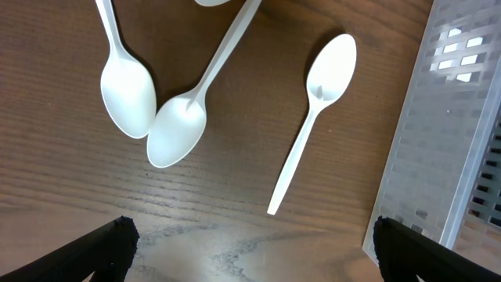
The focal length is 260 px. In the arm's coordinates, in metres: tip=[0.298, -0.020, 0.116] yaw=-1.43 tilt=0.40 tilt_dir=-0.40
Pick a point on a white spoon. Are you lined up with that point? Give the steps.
White spoon: pixel (333, 67)
Where the gripper would land: (219, 162)
Offset right in the picture ≈ 0.097 m
Offset up in the picture ≈ 0.082 m
Picture right, in the arm's axes = (cos(yaw), sin(yaw)) = (cos(-1.43), sin(-1.43)) = (0.140, -0.990)
Picture up, in the arm's axes = (-sin(yaw), cos(yaw)) = (0.990, 0.140)
Move = offset right × picture right + offset up × picture up = 0.097 × (0.140, -0.990) + 0.082 × (0.990, 0.140) = (0.095, -0.085) m
Target = tip + move = (0.298, -0.020) + (0.095, -0.085) = (0.393, -0.105) m
Distance to move = √(0.095² + (-0.085)²) = 0.127 m
Lined up (within 0.02 m)? 0.127 ≥ 0.02, so no
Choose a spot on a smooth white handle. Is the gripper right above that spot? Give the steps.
Smooth white handle: pixel (298, 148)
Where the gripper would land: (219, 162)
Offset right in the picture ≈ 0.071 m
Offset up in the picture ≈ 0.011 m
Picture right, in the arm's axes = (cos(yaw), sin(yaw)) = (cos(-1.43), sin(-1.43)) = (0.140, -0.990)
Picture up, in the arm's axes = (-sin(yaw), cos(yaw)) = (0.990, 0.140)
Move = offset right × picture right + offset up × picture up = 0.071 × (0.140, -0.990) + 0.011 × (0.990, 0.140) = (0.021, -0.069) m
Target = tip + move = (0.298, -0.020) + (0.021, -0.069) = (0.319, -0.089) m
Distance to move = √(0.021² + (-0.069)²) = 0.072 m
Lined up (within 0.02 m)? 0.072 ≥ 0.02, so no
